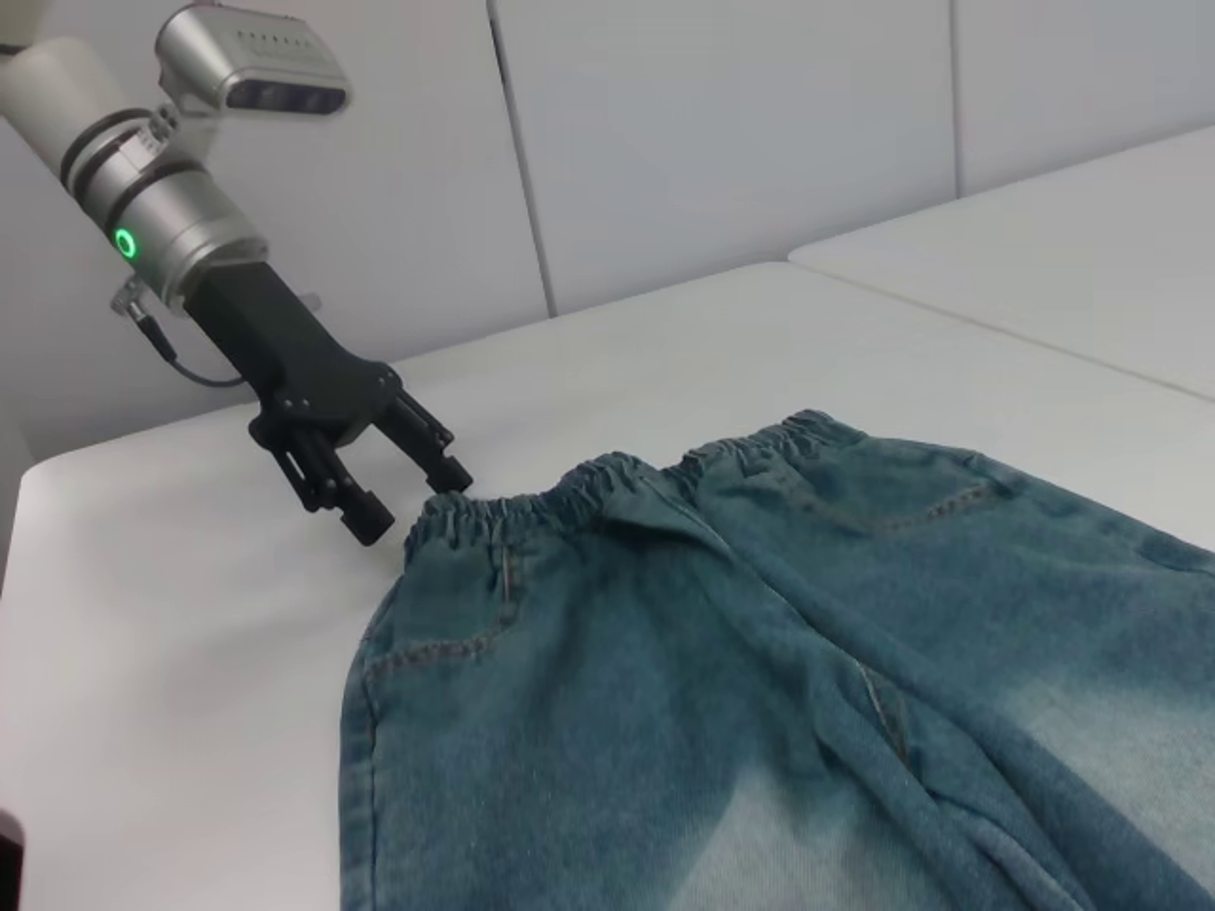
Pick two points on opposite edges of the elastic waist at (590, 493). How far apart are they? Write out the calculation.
Physical size ≈ 23.2 cm
Opposite edges: (408, 538), (853, 429)
Size in the image = sqrt((853 - 408)^2 + (538 - 429)^2) = 458 px
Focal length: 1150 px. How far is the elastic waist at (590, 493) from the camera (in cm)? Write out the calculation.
Distance = focal length * physical size / size in the image = 1150 * 23.2 / 458 = 58.3 cm
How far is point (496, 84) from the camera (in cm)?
81.6
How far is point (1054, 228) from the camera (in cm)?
88.5
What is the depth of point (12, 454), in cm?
81.3
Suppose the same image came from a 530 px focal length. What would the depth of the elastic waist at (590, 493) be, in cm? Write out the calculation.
Distance = focal length * physical size / size in the image = 530 * 23.2 / 458 = 26.8 cm
